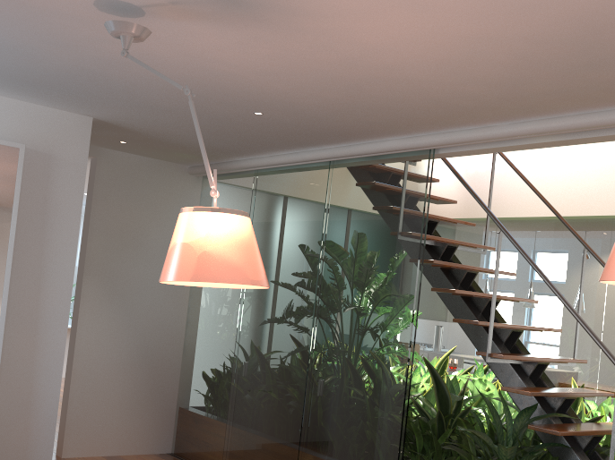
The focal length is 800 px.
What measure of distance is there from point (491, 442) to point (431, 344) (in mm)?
3719

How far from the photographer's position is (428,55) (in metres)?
3.04

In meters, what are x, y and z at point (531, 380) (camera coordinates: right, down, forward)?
(1.26, 0.85, 4.36)

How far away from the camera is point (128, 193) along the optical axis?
630 cm

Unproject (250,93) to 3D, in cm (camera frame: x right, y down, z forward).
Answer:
(-28, -67, 396)

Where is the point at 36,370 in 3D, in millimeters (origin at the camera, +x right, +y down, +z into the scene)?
(-1613, 845, 4824)

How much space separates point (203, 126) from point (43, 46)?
144 centimetres

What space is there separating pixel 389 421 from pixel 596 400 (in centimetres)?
249

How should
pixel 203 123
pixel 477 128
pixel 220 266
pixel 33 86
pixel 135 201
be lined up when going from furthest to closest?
pixel 135 201, pixel 203 123, pixel 33 86, pixel 477 128, pixel 220 266

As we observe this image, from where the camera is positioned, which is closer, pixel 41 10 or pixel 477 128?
pixel 41 10

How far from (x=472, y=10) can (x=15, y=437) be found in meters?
3.69

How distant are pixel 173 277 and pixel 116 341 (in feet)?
13.1

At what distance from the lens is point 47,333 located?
486 cm

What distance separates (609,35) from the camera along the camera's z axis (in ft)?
8.51

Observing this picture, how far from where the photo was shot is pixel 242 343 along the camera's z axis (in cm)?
577

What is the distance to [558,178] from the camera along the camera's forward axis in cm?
653

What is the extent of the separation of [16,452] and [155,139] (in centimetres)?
220

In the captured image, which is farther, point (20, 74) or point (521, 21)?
point (20, 74)

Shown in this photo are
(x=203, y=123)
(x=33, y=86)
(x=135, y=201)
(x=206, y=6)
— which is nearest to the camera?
(x=206, y=6)

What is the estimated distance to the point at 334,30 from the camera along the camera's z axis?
2.90m

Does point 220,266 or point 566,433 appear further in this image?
point 566,433

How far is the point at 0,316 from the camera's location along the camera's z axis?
15.1 feet

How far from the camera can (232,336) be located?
596 cm
